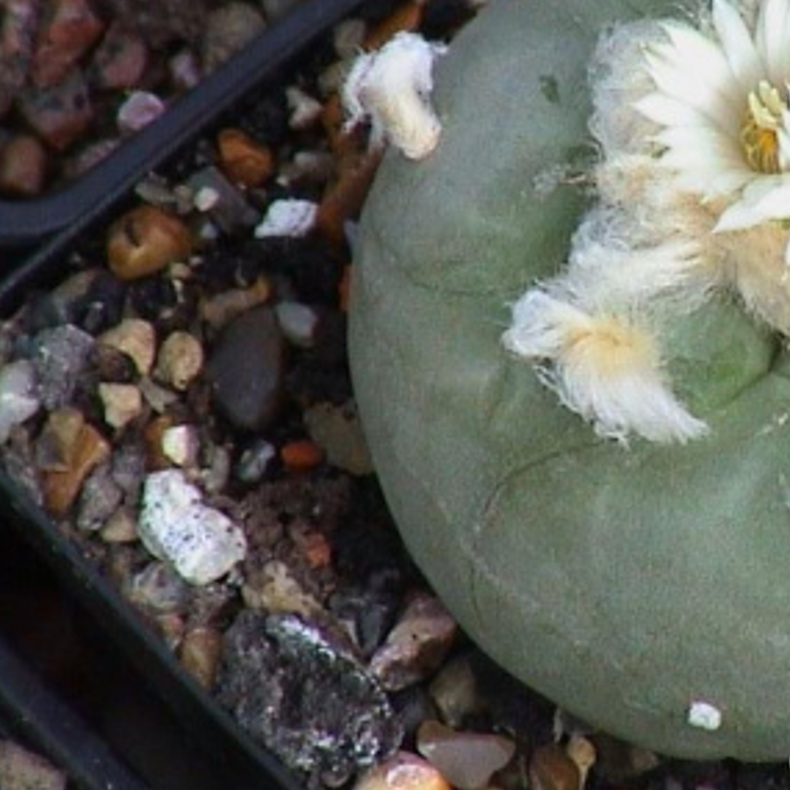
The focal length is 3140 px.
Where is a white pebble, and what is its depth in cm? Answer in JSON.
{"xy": [187, 530], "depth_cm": 30.7}
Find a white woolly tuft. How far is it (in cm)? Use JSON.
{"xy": [600, 367], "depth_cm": 23.6}
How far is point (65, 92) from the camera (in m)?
0.338
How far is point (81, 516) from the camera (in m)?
0.310
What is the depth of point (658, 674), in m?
0.259
